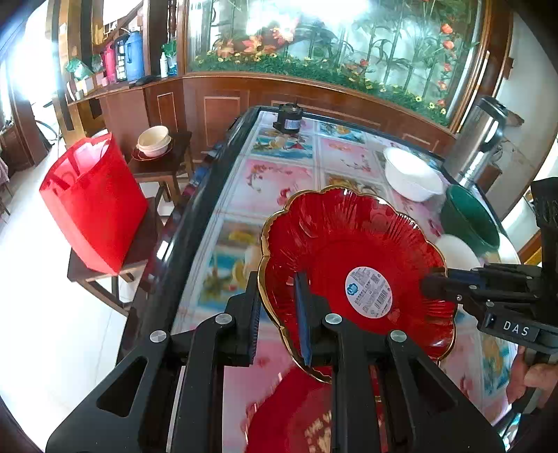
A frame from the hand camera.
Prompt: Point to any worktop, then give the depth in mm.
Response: (279,174), 360mm

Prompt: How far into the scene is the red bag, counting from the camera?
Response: The z-distance from the camera to the red bag is 324mm.

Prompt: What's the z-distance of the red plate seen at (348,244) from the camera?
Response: Relative to the camera, the red plate seen at (348,244) sits at a depth of 174mm.

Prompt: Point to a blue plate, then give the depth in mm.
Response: I can't answer that: there isn't a blue plate in the photo.

